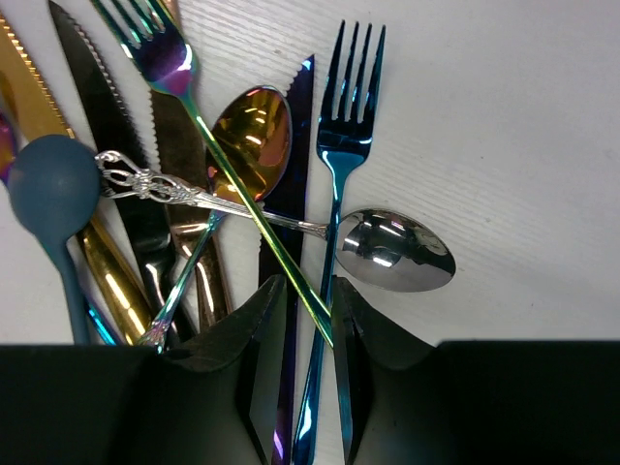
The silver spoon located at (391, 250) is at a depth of 16 centimeters.
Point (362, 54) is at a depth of 16 centimeters.
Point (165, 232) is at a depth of 17 centimeters.
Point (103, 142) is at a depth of 16 centimeters.
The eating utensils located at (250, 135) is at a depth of 15 centimeters.
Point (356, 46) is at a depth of 16 centimeters.
